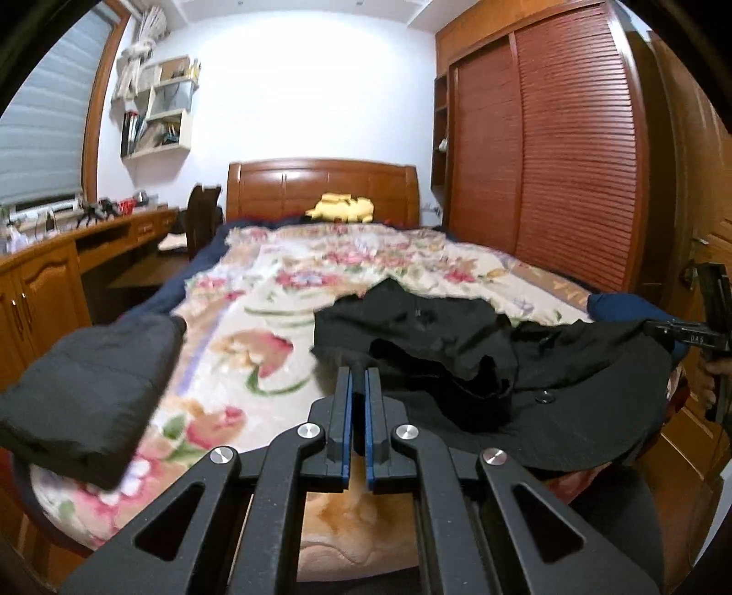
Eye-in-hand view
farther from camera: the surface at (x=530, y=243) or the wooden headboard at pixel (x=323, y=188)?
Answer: the wooden headboard at pixel (x=323, y=188)
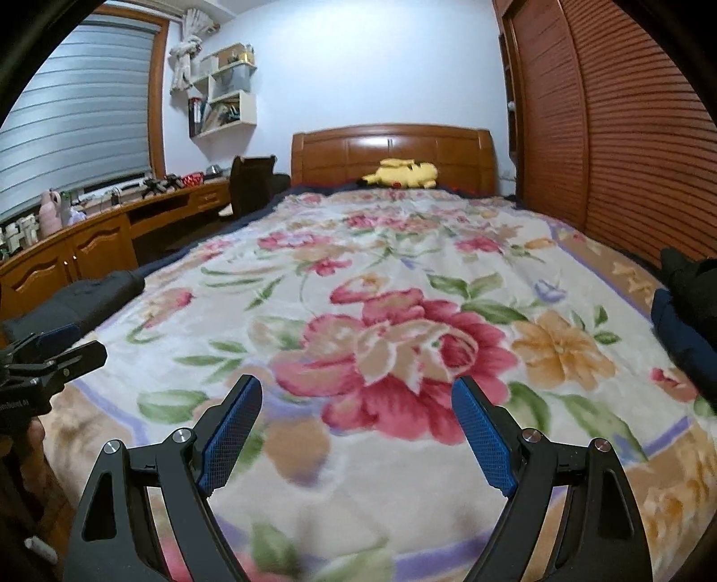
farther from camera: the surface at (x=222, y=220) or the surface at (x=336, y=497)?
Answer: the surface at (x=222, y=220)
